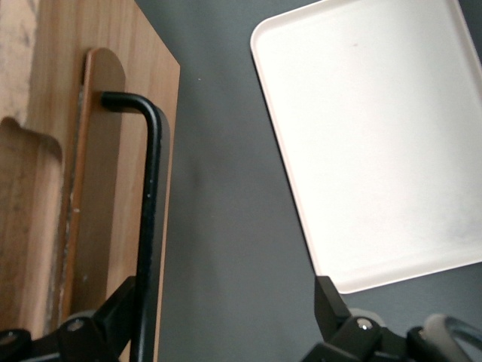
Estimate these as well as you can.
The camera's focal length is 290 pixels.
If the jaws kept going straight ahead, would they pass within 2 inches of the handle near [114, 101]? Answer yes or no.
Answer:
no
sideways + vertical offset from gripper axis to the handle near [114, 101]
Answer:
left by 2.2 inches, up by 3.7 inches
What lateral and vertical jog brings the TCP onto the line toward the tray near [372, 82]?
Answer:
right by 7.0 inches, up by 6.1 inches
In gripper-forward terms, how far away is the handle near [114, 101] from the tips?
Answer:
0.2 inches
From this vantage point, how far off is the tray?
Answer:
15.1 inches
